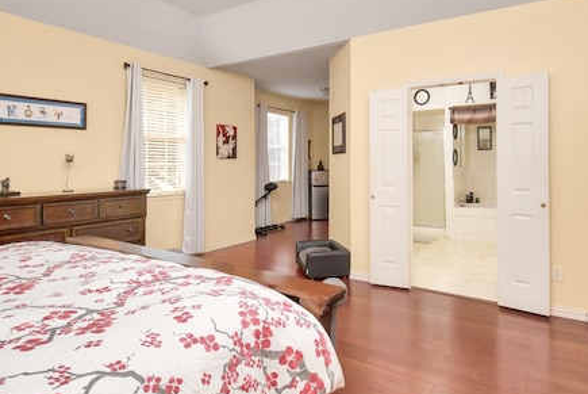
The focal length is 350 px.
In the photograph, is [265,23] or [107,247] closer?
[107,247]

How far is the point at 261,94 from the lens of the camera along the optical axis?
654cm

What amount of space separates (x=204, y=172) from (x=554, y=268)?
4.01m

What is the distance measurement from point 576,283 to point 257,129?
16.5 ft

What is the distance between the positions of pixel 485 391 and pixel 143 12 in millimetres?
4577

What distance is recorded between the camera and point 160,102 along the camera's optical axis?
14.3 feet

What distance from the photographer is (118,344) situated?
2.83ft

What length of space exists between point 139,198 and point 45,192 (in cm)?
82

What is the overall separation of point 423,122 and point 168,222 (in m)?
4.70

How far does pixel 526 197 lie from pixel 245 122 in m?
3.92

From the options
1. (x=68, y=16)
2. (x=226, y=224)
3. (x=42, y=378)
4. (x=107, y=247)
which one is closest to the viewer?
(x=42, y=378)

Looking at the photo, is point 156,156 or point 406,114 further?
point 156,156

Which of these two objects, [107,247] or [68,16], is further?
[68,16]

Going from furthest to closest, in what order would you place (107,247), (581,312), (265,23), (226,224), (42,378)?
(226,224)
(265,23)
(581,312)
(107,247)
(42,378)

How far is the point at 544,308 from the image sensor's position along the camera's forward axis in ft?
9.40

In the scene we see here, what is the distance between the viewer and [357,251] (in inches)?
152

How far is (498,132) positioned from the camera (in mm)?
2957

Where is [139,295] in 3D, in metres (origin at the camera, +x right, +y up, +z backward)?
(-0.48, -0.30, -1.16)

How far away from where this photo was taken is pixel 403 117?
3.38m

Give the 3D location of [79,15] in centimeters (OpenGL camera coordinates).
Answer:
(-217, 184, -345)

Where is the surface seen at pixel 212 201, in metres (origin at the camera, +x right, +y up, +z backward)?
(-1.15, -0.03, -5.09)

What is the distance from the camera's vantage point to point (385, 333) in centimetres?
261

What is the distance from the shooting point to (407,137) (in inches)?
134
